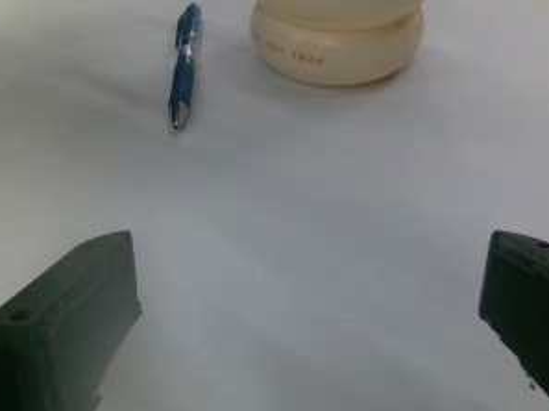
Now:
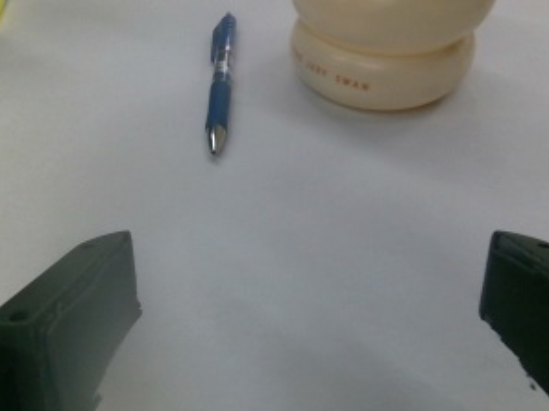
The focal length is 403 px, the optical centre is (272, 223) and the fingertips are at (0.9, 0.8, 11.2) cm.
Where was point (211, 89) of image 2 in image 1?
[175, 71]
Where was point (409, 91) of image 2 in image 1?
[363, 66]
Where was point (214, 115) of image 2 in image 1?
[178, 95]
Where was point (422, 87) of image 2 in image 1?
[376, 62]
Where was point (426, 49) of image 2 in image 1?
[377, 23]
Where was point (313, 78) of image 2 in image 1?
[271, 57]
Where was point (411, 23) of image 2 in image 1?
out of view
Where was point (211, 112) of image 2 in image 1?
[174, 91]
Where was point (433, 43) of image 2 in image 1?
[383, 17]
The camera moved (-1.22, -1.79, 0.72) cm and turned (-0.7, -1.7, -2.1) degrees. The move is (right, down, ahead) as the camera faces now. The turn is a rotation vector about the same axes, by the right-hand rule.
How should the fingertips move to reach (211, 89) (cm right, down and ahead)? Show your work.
Match in image 1: (175, 71)
Lens distortion: small
Without the rotation = (175, 71) rotated by (0.7, 1.7, 2.1) degrees = (193, 63)
Shift in y = 63 - 89 = -26 px
Pixels from centre = 63 - 223 = -160 px
Depth = (focal length × move down - pixels from centre × move ahead) / shift = (403 × (-1.79) - (-160) × 0.72) / (-26) = (-721.37 - (-115.2)) / (-26) = -606.17 / (-26) = 23.3 cm
Right of the camera = (x - centre x) × depth / focal length = (211 - 272) × 23.3 / 403 = -3.5 cm
Down from the camera = (y - centre y) × depth / focal length = (89 - 223) × 23.3 / 403 = -7.7 cm
From the fingertips = (right, down, depth) - fingertips = (-3.5, -7.7, 23.3) - (0.9, 0.8, 11.2) = (-4.4, -8.5, 12.1) cm
If I closed now, would that point be between the fingertips? no
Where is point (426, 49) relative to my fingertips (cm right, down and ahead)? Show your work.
Match in image 1: (377, 23)
Lens distortion: small
Without the rotation = (377, 23) rotated by (0.7, 1.7, 2.1) degrees = (398, 19)
Shift in y = 19 - 49 = -30 px
Pixels from centre = 19 - 223 = -204 px
Depth = (focal length × move down - pixels from centre × move ahead) / shift = (403 × (-1.79) - (-204) × 0.72) / (-30) = (-721.37 - (-146.88)) / (-30) = -574.49 / (-30) = 19.1 cm
Right of the camera = (x - centre x) × depth / focal length = (426 - 272) × 19.1 / 403 = 7.3 cm
Down from the camera = (y - centre y) × depth / focal length = (49 - 223) × 19.1 / 403 = -8.2 cm
From the fingertips = (right, down, depth) - fingertips = (7.3, -8.2, 19.1) - (0.9, 0.8, 11.2) = (6.4, -9.0, 7.9) cm
If I closed now, would that point be between the fingertips? no
